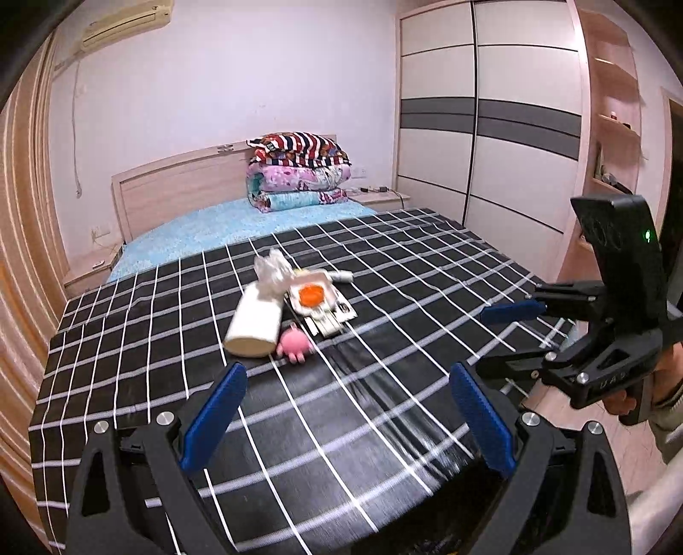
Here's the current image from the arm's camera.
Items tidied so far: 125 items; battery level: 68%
> What depth does the camera see the headboard at (179, 188) at?
147.6 centimetres
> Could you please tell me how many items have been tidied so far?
125 items
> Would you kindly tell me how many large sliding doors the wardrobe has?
The wardrobe has two large sliding doors.
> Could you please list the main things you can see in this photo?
I can see a bed with folded bedding, a wardrobe, a striped curtain, an air conditioner, a black checked cover with a few small items on it, and black grippers with blue pads.
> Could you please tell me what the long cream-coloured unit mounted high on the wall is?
It is an air conditioner.
